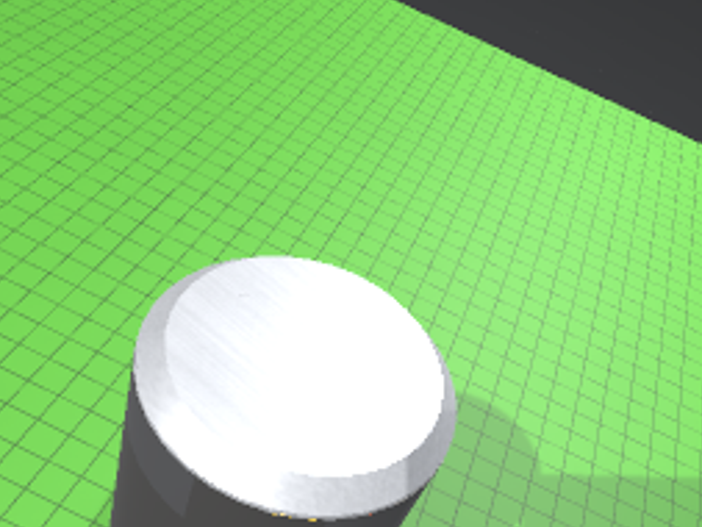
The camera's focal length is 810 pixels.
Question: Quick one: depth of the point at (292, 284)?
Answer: 13.8 cm

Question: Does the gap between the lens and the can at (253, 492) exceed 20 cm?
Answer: no

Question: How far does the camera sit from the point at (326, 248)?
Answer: 36.0 cm

